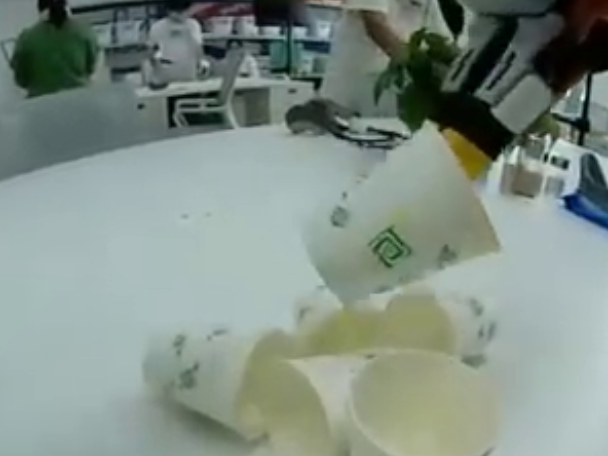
Going straight from the white table at pixel (25, 389) to the spot at (132, 140) covers 90.9 cm.
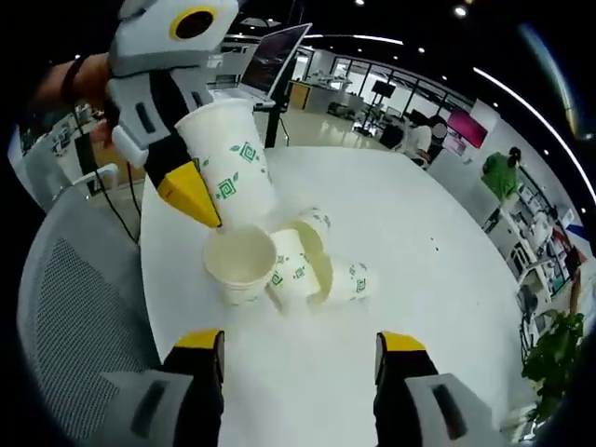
Going straight from the table at pixel (438, 250) to the upright cup at pixel (241, 264) covers 48.0 cm.
